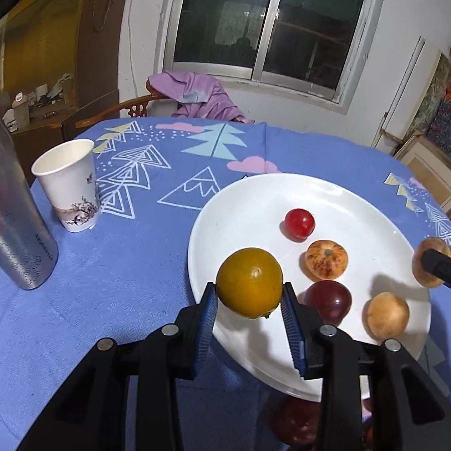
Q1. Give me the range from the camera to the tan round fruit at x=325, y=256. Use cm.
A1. Approximately 18.4 cm.

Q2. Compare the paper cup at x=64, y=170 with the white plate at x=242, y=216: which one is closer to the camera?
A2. The paper cup is the nearer one.

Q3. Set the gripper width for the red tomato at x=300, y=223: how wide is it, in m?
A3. I'd estimate 0.031 m.

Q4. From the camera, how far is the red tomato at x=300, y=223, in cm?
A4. About 21.4 cm from the camera.

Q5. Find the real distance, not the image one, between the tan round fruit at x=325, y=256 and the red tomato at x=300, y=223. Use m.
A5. Around 0.046 m, point to point.

